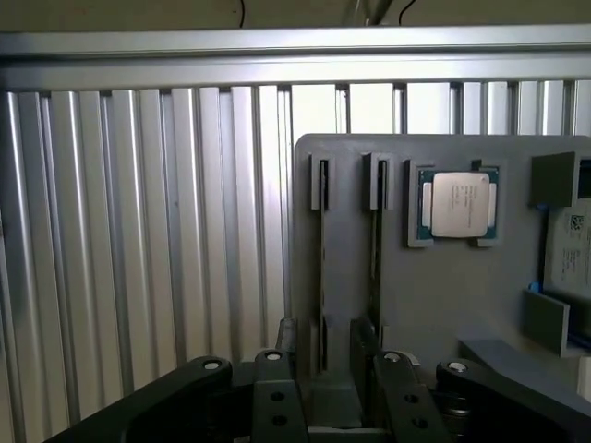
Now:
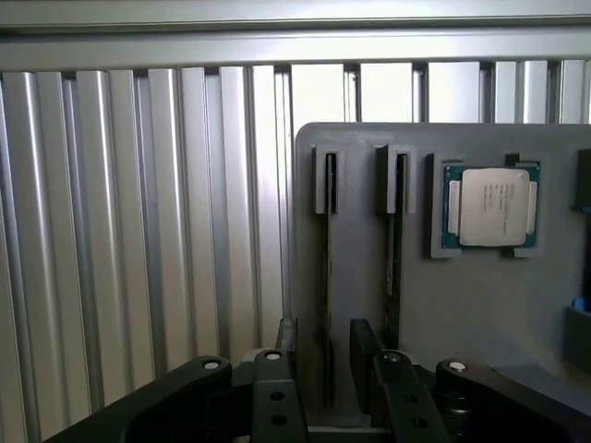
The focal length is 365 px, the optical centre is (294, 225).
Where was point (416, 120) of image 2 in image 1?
[396, 130]
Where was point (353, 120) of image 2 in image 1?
[343, 130]
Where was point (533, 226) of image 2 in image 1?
[493, 220]
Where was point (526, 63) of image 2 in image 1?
[489, 83]
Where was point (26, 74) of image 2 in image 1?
[70, 93]
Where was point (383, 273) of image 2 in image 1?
[369, 260]
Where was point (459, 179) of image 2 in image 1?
[431, 181]
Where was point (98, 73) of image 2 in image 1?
[130, 92]
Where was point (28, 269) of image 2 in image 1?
[69, 258]
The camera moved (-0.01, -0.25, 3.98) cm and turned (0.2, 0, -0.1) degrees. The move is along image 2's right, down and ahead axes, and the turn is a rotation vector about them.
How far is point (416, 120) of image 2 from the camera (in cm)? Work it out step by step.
Same point in image 1: (396, 130)
Lens distortion: small
With the camera's turn undone = (396, 130) rotated by (-0.2, 0, 0.1) degrees = (396, 132)
Disparity in x = 396 - 416 = -20 px
Pixels from centre = 396 - 294 = 102 px
Depth = (focal length × move right - pixels from centre × move ahead) / disparity = (365 × (-0.01) - 102 × 3.98) / (-20) = (-3.65 - 405.96) / (-20) = -409.61 / (-20) = 20.5 cm
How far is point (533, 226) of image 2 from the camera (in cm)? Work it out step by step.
Same point in image 1: (493, 220)
Lens distortion: small
With the camera's turn undone = (493, 220) rotated by (-0.2, 0, 0.1) degrees = (493, 222)
Disparity in x = 493 - 533 = -40 px
Pixels from centre = 493 - 294 = 199 px
Depth = (focal length × move right - pixels from centre × move ahead) / disparity = (365 × (-0.01) - 199 × 3.98) / (-40) = (-3.65 - 792.02) / (-40) = -795.67 / (-40) = 19.9 cm
